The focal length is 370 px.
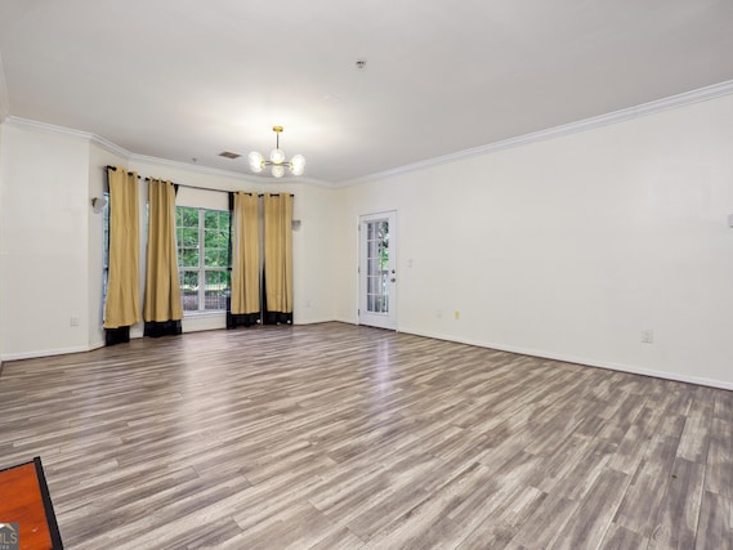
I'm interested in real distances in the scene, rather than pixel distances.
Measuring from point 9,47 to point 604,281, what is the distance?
607 cm

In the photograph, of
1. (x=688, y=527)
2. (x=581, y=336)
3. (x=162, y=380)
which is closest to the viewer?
(x=688, y=527)

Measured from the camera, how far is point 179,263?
6.07m

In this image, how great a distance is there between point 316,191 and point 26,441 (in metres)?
5.92

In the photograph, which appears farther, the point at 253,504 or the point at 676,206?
the point at 676,206

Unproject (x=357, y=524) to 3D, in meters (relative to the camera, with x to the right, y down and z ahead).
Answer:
(-0.04, 1.14, 1.67)

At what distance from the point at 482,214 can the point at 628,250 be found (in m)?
1.83

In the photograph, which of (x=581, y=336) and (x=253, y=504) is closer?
(x=253, y=504)

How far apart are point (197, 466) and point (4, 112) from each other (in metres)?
4.57

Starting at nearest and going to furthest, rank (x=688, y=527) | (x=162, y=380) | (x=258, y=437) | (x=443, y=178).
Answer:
(x=688, y=527), (x=258, y=437), (x=162, y=380), (x=443, y=178)

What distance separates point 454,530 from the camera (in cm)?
167

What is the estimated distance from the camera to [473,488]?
198cm

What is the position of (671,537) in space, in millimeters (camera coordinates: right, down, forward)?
(1344, 1161, 1686)

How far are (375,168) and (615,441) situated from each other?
5.16 metres

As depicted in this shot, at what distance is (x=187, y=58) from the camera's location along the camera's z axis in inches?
116

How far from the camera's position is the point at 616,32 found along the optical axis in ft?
9.08

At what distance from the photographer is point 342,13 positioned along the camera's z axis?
2463mm

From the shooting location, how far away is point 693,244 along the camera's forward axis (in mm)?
3811

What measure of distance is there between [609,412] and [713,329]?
1650 mm

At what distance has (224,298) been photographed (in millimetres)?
6616

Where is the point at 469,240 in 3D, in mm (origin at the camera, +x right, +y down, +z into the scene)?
(1532, -524, 5571)

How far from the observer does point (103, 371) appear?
3.84 m

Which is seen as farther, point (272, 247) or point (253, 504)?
point (272, 247)
